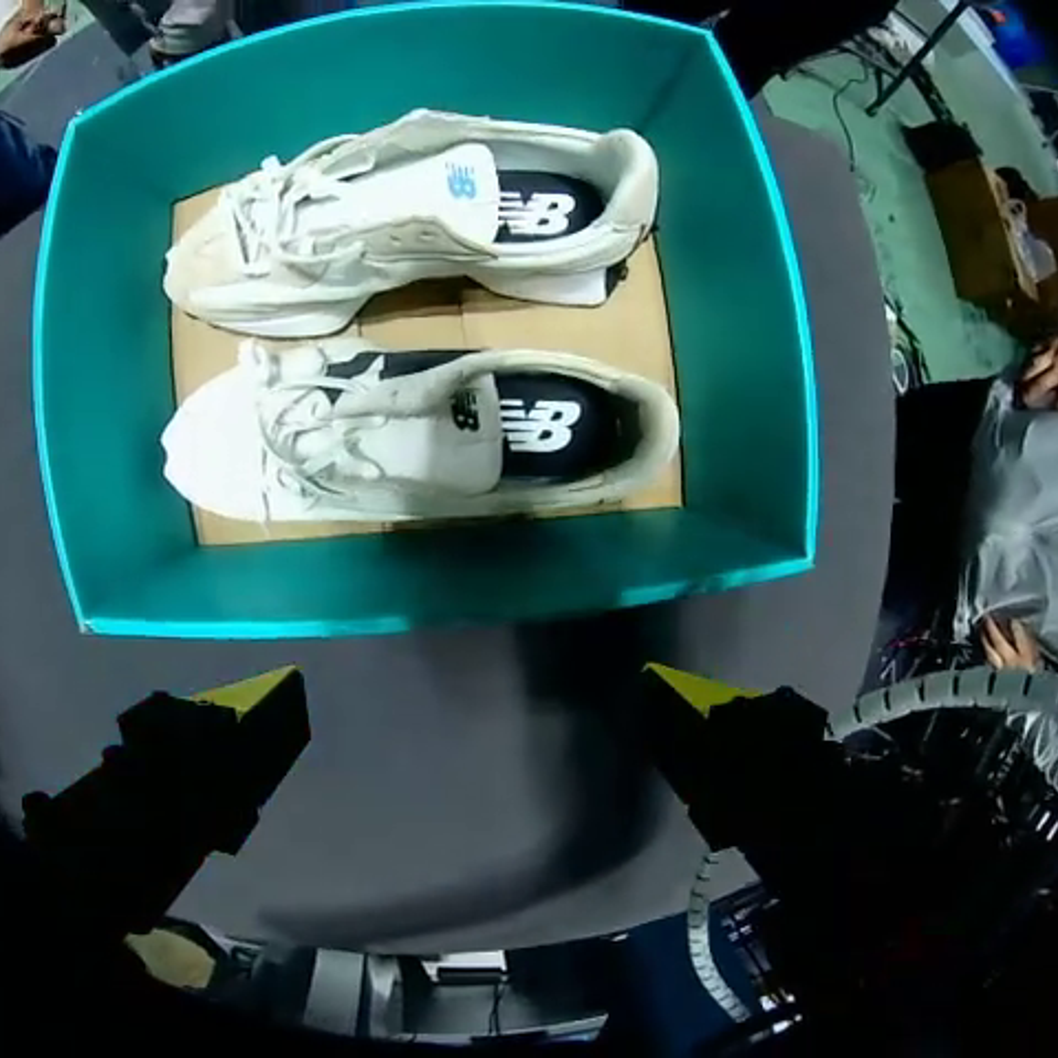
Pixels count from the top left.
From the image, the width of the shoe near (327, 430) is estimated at 3.3 inches.
